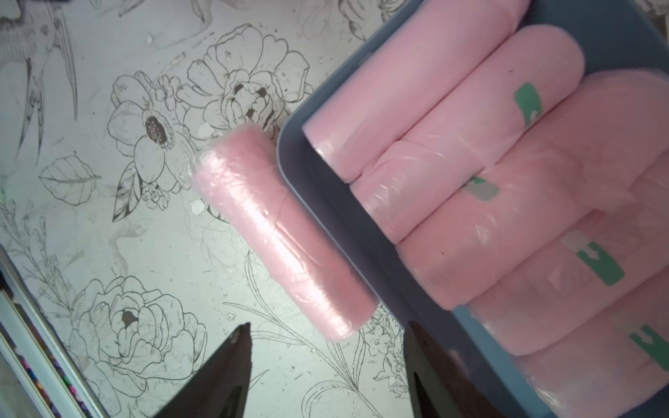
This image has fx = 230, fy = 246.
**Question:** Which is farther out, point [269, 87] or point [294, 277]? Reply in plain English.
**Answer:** Point [269, 87], it's more distant.

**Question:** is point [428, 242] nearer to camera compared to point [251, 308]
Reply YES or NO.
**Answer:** YES

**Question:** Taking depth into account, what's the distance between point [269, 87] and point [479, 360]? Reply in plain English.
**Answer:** Around 24.5 cm, point to point.

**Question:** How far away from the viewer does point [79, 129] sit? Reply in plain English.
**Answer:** Its depth is about 19.6 cm.

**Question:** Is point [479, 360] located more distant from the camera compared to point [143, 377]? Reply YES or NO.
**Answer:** NO

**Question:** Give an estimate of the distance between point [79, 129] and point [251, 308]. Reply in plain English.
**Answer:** 20.1 cm or so.

